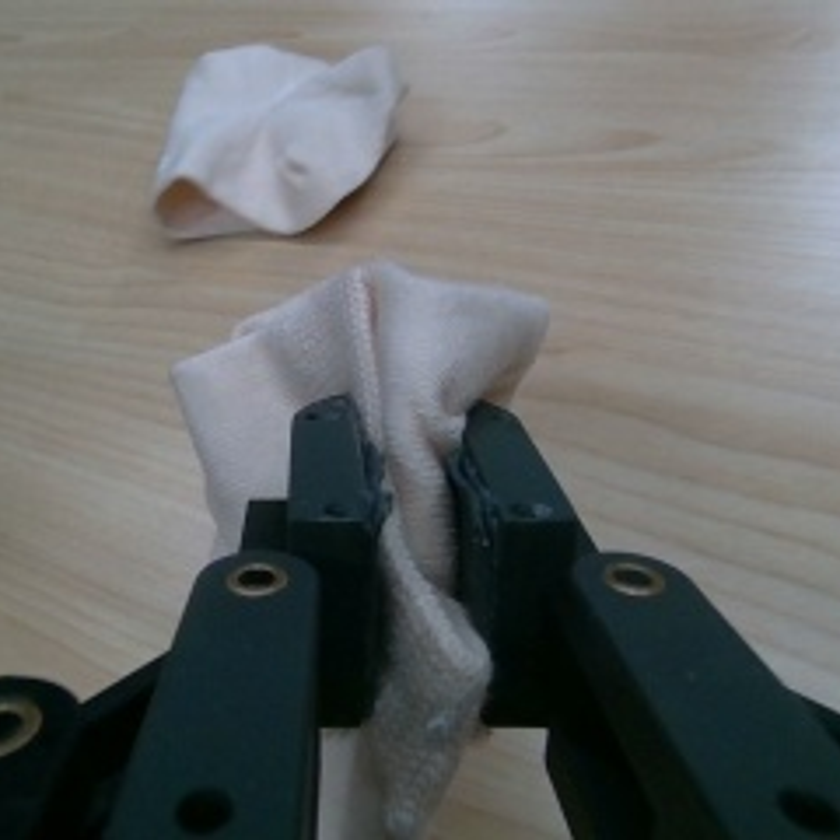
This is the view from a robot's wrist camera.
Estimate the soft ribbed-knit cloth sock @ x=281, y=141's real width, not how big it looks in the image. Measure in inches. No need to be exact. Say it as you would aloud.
Three inches.

